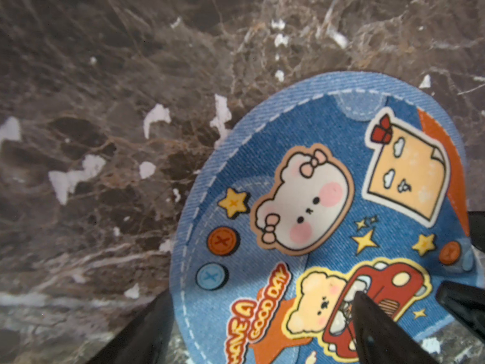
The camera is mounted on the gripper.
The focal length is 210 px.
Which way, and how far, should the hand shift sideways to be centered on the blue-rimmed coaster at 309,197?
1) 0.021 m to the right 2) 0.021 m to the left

1)

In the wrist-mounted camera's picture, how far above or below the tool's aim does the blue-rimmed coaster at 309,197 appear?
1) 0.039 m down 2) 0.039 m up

2)

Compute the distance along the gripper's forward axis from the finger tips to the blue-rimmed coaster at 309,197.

0.021 m

